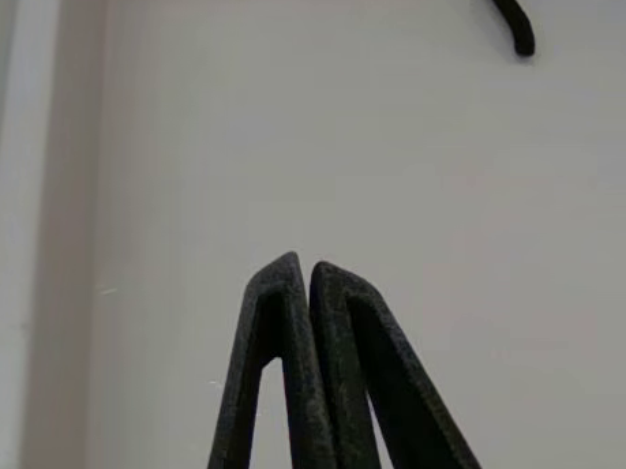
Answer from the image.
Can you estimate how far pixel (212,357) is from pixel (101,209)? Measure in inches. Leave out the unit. 2.7
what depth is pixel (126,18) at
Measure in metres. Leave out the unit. 0.351
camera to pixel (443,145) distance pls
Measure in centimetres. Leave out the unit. 31.4
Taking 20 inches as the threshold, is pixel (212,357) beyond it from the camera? No
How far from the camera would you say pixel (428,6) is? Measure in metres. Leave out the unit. 0.358
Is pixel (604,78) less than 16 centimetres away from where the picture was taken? No
